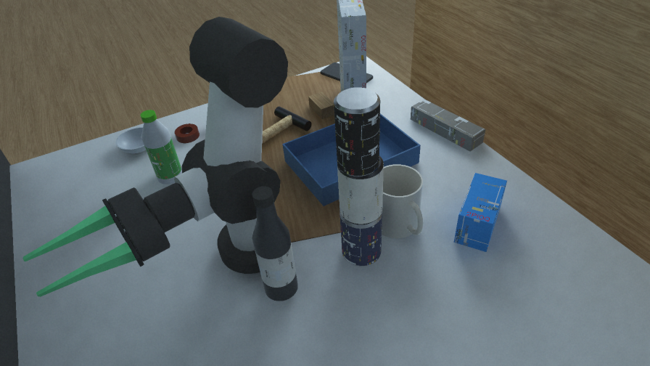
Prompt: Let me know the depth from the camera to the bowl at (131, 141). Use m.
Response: It's roughly 1.213 metres from the lens.

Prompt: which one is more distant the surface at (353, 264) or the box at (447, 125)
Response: The box at (447, 125) is farther.

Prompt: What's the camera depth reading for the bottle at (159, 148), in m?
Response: About 1.025 metres from the camera.

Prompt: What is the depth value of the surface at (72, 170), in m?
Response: 1.151 metres.

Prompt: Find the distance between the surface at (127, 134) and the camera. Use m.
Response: It's roughly 1.210 metres from the lens.

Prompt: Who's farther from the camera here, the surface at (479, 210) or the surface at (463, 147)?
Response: The surface at (463, 147), by depth.

